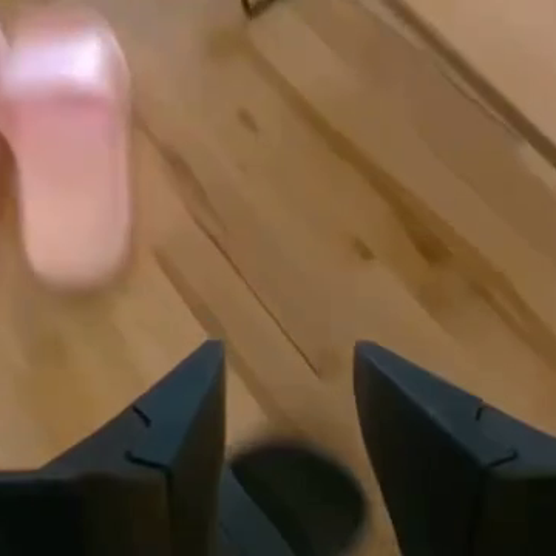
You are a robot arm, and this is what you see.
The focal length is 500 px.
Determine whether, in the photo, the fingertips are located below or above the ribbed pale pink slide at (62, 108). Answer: below
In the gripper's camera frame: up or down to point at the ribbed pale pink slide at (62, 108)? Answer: up
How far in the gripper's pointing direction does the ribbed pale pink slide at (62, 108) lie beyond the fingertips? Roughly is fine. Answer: 32 cm
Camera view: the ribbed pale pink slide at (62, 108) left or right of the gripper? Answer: left
